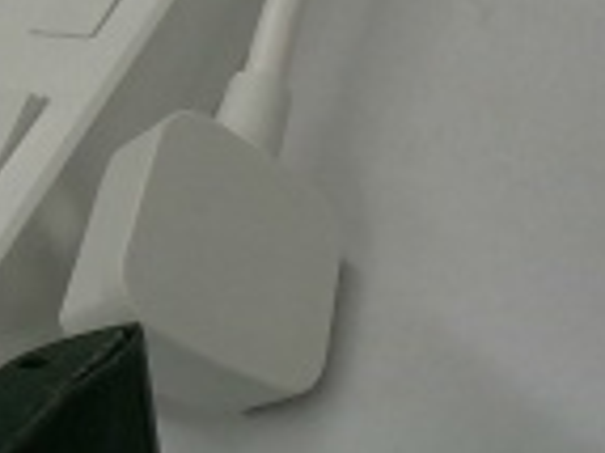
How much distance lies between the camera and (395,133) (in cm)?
17.4

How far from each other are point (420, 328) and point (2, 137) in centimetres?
7.4

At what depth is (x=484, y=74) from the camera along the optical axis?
0.578 feet

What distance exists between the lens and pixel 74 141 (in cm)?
16.3

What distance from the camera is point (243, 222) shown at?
0.139 metres

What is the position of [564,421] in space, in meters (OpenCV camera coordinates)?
(0.038, 0.028, 0.128)

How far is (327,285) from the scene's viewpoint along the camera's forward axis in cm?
14.7

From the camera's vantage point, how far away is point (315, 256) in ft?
0.482

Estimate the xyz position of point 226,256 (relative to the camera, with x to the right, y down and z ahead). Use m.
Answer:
(-0.010, 0.004, 0.135)

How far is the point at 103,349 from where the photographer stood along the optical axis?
0.286 feet

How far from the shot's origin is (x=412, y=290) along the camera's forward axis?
0.496ft

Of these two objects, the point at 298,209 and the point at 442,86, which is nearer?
the point at 298,209

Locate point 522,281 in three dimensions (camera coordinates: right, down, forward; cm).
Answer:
(3.5, 0.9, 14.5)

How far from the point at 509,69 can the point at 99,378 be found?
0.377 ft

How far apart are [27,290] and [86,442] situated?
7.9cm

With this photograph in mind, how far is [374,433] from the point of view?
5.41 inches

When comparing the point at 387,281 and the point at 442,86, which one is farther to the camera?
the point at 442,86

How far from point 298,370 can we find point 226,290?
0.053ft
